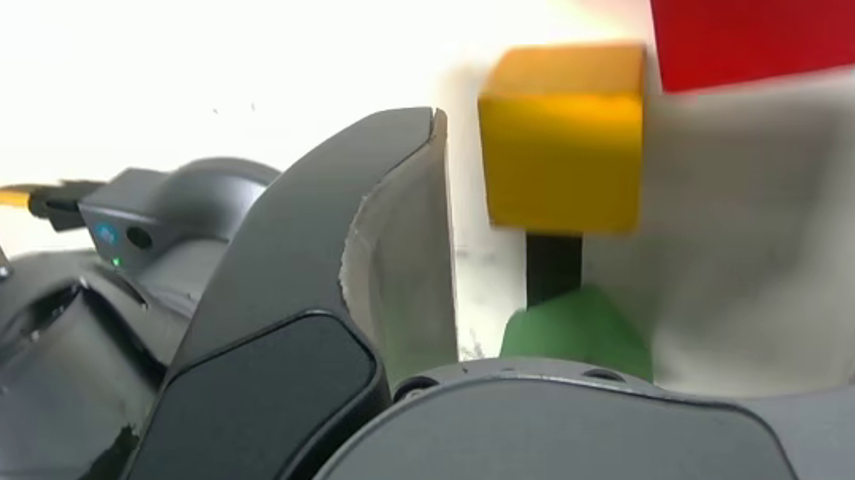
Is the yellow cube at (562, 108) less than 9.3cm wide from edge to edge?
yes
Give the horizontal direction the yellow cube at (562, 108) has to move in to be centred in the image.
left
The direction from the green block at (573, 328) to the yellow cube at (562, 108) in the image: down or up?
up
